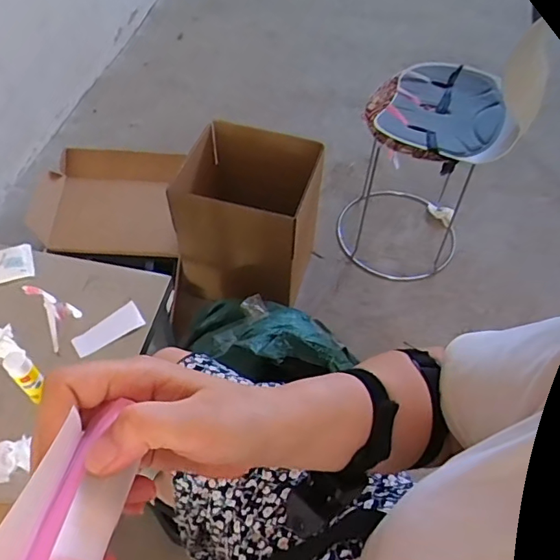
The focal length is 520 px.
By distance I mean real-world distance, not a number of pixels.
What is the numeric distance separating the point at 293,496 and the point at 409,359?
0.459ft

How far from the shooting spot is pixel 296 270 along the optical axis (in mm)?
1621

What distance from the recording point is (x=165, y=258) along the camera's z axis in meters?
1.524

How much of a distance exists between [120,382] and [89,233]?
136.5 centimetres

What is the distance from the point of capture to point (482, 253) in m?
1.638

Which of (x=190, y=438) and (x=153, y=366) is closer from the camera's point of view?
(x=190, y=438)

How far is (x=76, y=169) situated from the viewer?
1734 mm

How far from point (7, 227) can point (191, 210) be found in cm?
94.5

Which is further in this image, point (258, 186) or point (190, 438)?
point (258, 186)

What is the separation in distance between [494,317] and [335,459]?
1.275m

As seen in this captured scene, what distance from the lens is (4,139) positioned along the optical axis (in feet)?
5.651

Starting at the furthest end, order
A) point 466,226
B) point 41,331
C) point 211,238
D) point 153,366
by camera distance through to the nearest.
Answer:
point 466,226 → point 211,238 → point 41,331 → point 153,366

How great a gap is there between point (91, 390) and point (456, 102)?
52.55 inches

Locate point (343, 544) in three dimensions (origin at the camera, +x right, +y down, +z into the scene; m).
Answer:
(0.057, 0.238, 0.463)

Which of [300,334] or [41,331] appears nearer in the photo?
[41,331]

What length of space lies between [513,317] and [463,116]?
1.907ft

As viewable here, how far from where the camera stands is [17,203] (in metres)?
1.799

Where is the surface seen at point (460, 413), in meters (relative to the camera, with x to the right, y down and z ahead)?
(0.128, 0.095, 0.364)

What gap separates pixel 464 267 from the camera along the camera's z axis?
5.245ft

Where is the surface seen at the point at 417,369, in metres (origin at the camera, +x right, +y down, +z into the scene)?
(0.109, 0.071, 0.408)

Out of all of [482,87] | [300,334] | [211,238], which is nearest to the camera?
[300,334]

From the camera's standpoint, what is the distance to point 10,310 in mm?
867

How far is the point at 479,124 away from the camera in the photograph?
1.281 metres
